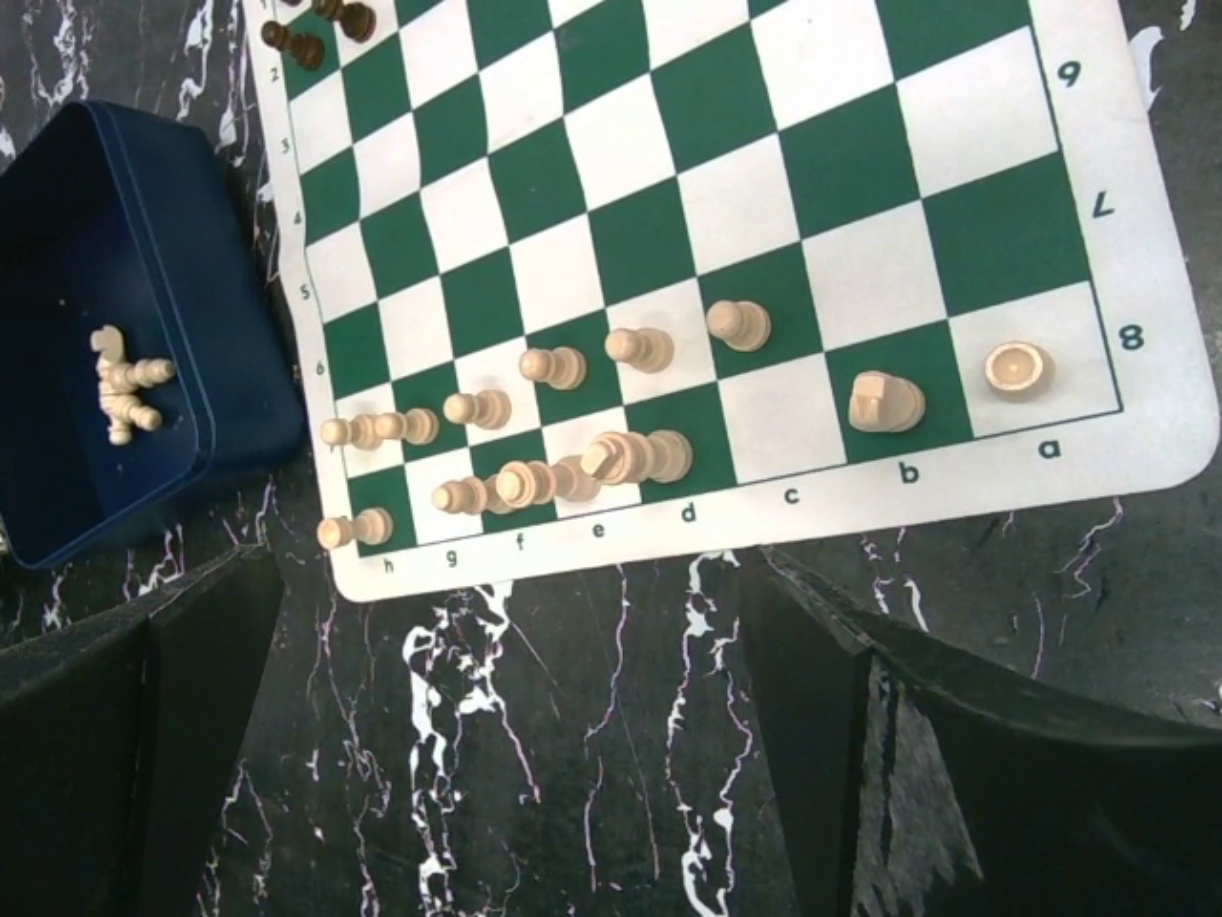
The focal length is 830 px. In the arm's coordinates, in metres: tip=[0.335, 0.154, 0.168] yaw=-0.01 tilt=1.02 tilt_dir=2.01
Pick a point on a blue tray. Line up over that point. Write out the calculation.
Blue tray: at (96, 243)
Spot straight below the gripper: (780, 517)
Error right in the image ≈ -0.401 m
Error up in the image ≈ 0.150 m
Image right, in the arm's axes = (cos(yaw), sin(yaw)) = (cos(-0.01), sin(-0.01)) = (1.000, -0.010)
Image up, in the arm's axes = (-sin(yaw), cos(yaw)) = (0.010, 1.000)
Move = error right · image right + error up · image up = -0.401 · (1.000, -0.010) + 0.150 · (0.010, 1.000) = (-0.400, 0.154) m
New position = tip + move = (0.335, 0.154) + (-0.400, 0.154) = (-0.065, 0.308) m
Distance to move = √((-0.400)² + 0.154²) = 0.429 m
Lined up before moving (within 0.02 m)? 0.429 ≥ 0.02, so no
